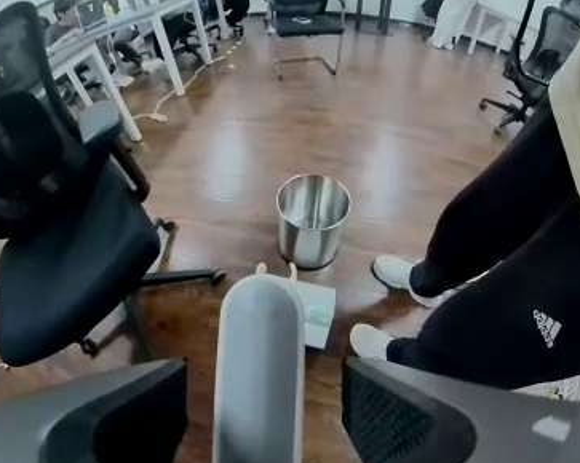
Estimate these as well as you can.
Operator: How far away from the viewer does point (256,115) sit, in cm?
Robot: About 155.0 centimeters from the camera.
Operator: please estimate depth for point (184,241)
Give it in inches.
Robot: About 40.2 inches.
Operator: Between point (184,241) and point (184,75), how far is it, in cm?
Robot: It comes to 198.8 centimeters.
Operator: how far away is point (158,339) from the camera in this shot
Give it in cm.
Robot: Roughly 78.0 centimeters from the viewpoint.
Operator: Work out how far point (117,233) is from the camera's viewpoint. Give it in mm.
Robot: It's 441 millimeters away.
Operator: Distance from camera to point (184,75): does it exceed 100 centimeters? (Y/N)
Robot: Y
